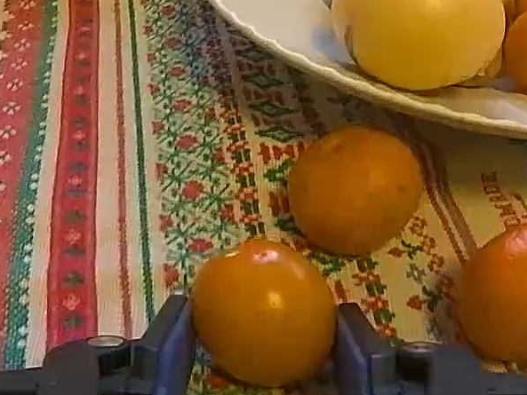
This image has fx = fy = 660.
(1) To slide the round yellow fruit at x=416, y=14 toward the centre of the photo, which side of it should I push, left or right?
a) left b) right
Solution: b
(2) To crop this photo so the small orange tomato at x=265, y=312 stays in but the round yellow fruit at x=416, y=14 is cut off, which side should I trim from, left or right?
a) left b) right
Solution: b
(3) For a loop over y counting up from 0 in top-left-origin pixel coordinates, which is reached first, the round yellow fruit at x=416, y=14 or the small orange tomato at x=265, y=312?
a) the round yellow fruit b) the small orange tomato
Solution: a
